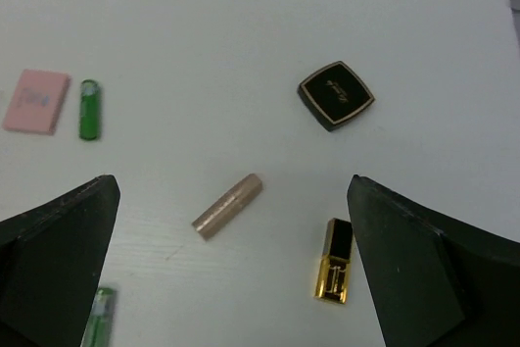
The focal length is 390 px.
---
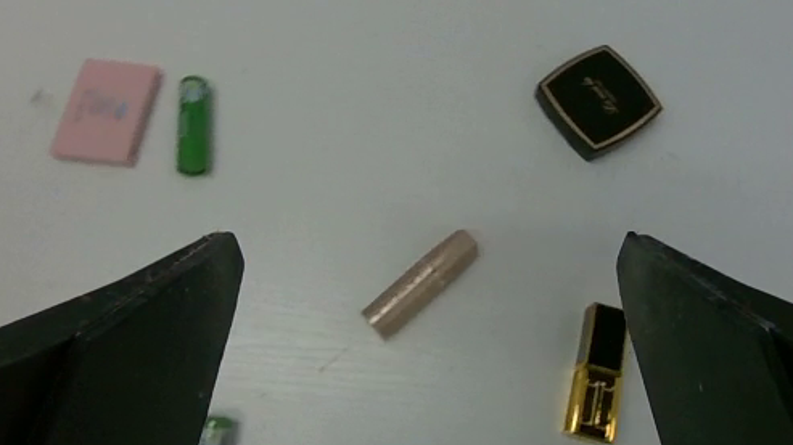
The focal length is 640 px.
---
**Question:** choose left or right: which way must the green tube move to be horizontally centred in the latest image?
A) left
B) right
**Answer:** B) right

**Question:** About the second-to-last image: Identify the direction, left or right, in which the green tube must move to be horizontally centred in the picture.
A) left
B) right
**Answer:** B) right

